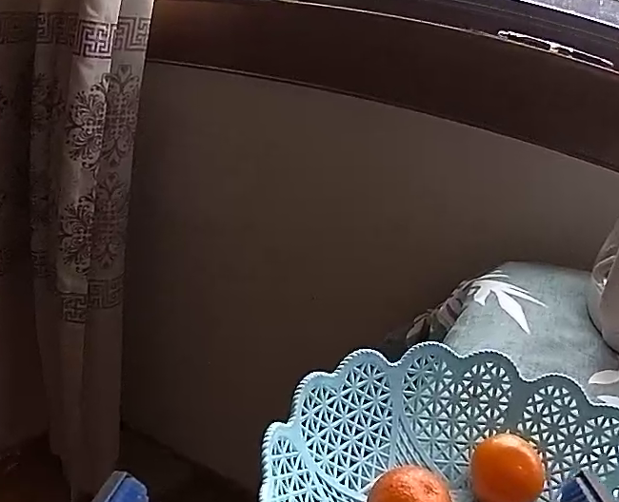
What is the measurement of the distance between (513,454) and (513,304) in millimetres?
236

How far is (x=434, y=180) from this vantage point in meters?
0.72

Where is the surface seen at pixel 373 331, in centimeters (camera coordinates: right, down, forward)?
(9.0, 11.3, 81.8)

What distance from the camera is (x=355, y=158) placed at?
2.493 ft

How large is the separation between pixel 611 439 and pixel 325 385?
162 mm

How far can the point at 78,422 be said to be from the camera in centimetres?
94.3

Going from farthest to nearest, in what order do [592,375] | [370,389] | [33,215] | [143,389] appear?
1. [143,389]
2. [33,215]
3. [592,375]
4. [370,389]

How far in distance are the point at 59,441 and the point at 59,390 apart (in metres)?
0.13

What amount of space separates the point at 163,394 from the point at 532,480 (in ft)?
2.97

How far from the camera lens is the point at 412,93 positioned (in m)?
0.70

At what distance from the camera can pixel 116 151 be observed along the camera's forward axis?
81.5cm

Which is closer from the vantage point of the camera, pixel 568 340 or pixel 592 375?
pixel 592 375

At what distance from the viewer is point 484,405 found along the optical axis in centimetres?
30.7

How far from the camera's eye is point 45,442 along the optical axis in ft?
3.73

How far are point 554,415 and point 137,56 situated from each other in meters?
0.72

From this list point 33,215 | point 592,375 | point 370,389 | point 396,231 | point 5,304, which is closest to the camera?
point 370,389

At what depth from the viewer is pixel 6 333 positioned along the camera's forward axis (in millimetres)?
963

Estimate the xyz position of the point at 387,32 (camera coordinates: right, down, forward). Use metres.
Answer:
(0.093, -0.276, 0.695)

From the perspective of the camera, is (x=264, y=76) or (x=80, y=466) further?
(x=80, y=466)

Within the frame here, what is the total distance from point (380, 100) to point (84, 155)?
410mm

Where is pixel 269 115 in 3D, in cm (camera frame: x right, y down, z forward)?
(-5.7, -18.9, 79.9)

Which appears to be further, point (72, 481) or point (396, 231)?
point (72, 481)

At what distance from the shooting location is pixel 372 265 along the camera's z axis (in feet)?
2.59
